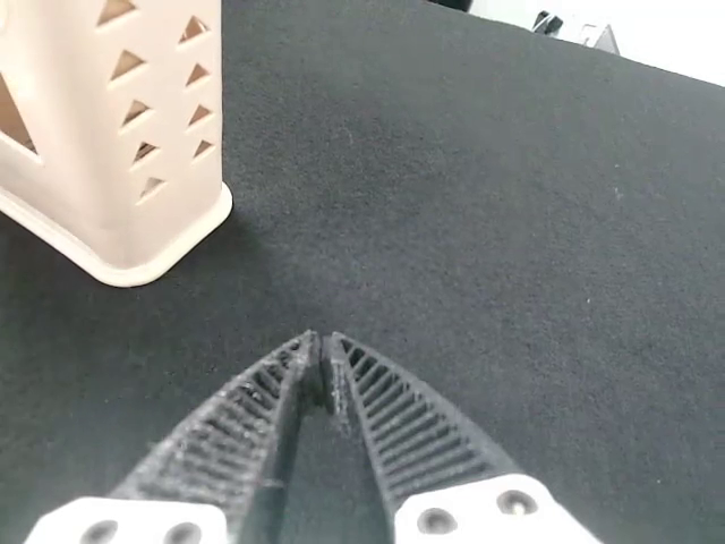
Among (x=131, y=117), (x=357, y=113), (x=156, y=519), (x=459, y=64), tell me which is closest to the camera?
(x=156, y=519)

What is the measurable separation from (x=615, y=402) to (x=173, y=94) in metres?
0.201

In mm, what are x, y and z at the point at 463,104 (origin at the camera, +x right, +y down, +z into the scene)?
(64, -96, 309)

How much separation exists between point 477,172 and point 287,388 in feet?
0.653

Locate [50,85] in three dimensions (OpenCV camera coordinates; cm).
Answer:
(-7.7, -4.5, 13.0)

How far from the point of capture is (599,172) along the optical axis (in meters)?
0.292

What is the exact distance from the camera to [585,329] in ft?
0.749

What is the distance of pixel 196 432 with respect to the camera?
9.7 centimetres

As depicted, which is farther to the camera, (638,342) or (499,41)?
(499,41)

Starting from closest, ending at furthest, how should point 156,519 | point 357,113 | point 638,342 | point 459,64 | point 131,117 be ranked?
point 156,519
point 131,117
point 638,342
point 357,113
point 459,64

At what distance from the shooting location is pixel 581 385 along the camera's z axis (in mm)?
212

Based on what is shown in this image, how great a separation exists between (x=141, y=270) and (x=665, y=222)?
0.263 metres

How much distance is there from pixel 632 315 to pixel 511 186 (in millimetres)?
87

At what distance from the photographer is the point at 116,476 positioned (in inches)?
6.51

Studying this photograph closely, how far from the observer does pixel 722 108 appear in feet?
1.155

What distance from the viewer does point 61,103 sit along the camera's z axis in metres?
0.134

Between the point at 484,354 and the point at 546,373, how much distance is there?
0.087 ft

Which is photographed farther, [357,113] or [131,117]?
[357,113]

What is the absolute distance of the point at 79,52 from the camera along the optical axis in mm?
125

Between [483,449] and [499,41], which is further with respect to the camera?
[499,41]

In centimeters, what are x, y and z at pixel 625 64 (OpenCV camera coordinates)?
(19.0, -14.2, 36.5)

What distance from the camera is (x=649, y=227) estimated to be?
0.895 feet

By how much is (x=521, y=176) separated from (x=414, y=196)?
66 mm
